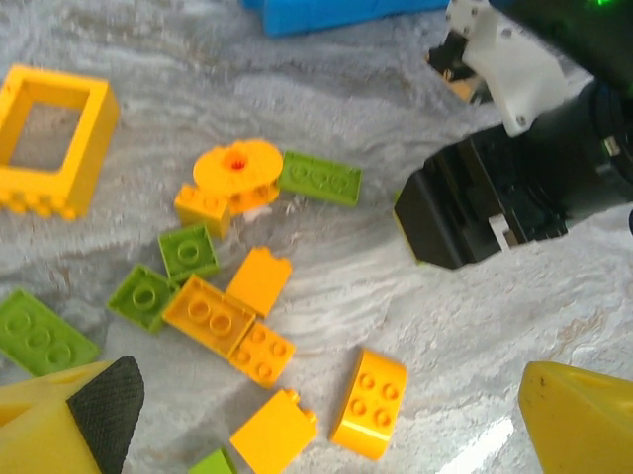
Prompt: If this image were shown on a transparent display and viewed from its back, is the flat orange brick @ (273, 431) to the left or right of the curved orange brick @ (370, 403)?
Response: right

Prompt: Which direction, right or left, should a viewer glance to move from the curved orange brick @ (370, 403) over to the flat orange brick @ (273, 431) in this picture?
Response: left

